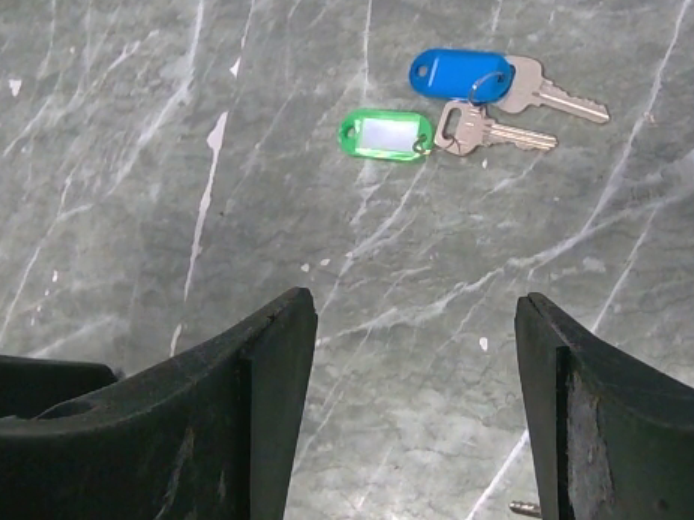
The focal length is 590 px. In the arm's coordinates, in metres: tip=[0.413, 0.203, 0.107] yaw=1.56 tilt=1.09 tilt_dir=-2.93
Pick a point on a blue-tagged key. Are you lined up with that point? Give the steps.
Blue-tagged key: pixel (477, 77)
Where the gripper would land if lowered vertically: (522, 309)
Offset right in the image ≈ -0.016 m
Offset up in the image ≈ 0.098 m
Image right, in the arm's axes = (cos(yaw), sin(yaw)) = (cos(1.56), sin(1.56)) = (0.011, 1.000)
Image up, in the arm's axes = (-sin(yaw), cos(yaw)) = (-1.000, 0.011)
Move = offset right * image right + offset up * image up = -0.016 * (0.011, 1.000) + 0.098 * (-1.000, 0.011) = (-0.098, -0.015) m
Target = tip + move = (0.413, 0.203) + (-0.098, -0.015) = (0.315, 0.188) m
Length of the move = sqrt((-0.098)^2 + (-0.015)^2) = 0.099 m
Lined up (within 0.02 m)? 0.099 >= 0.02, so no
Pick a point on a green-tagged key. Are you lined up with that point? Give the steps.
Green-tagged key: pixel (370, 134)
Where the gripper would land if lowered vertically: (522, 309)
Offset right in the image ≈ -0.068 m
Offset up in the image ≈ 0.080 m
Image right, in the arm's axes = (cos(yaw), sin(yaw)) = (cos(1.56), sin(1.56)) = (0.011, 1.000)
Image up, in the arm's axes = (-sin(yaw), cos(yaw)) = (-1.000, 0.011)
Move = offset right * image right + offset up * image up = -0.068 * (0.011, 1.000) + 0.080 * (-1.000, 0.011) = (-0.081, -0.067) m
Target = tip + move = (0.413, 0.203) + (-0.081, -0.067) = (0.332, 0.136) m
Length of the move = sqrt((-0.081)^2 + (-0.067)^2) = 0.105 m
Lined up (within 0.02 m)? 0.105 >= 0.02, so no
